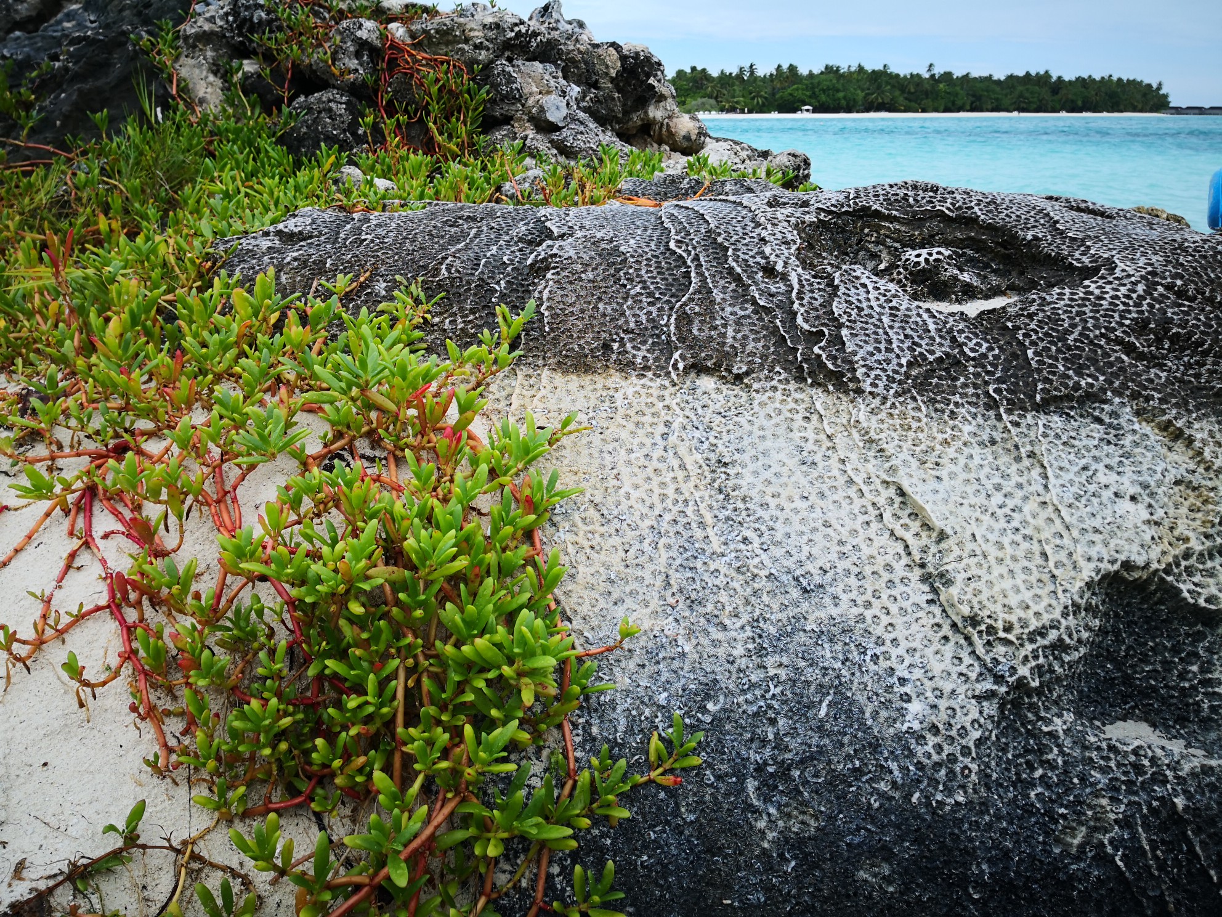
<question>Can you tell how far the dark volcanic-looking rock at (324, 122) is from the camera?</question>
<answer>259.5 cm.</answer>
